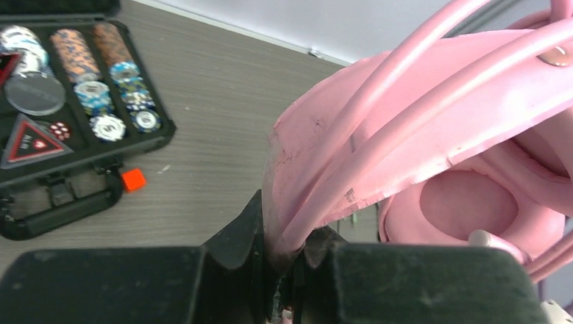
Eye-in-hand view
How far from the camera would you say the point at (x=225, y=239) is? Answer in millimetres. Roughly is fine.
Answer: 90
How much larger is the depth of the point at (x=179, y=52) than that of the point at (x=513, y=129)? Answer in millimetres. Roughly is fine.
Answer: 511
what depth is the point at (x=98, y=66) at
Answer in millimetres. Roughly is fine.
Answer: 447
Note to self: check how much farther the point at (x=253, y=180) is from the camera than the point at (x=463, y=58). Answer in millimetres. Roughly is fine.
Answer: 490
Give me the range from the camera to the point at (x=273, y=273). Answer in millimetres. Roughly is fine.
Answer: 100
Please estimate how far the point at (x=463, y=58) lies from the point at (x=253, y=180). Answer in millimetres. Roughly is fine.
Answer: 507
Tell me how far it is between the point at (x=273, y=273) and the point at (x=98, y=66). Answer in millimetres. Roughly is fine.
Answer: 469
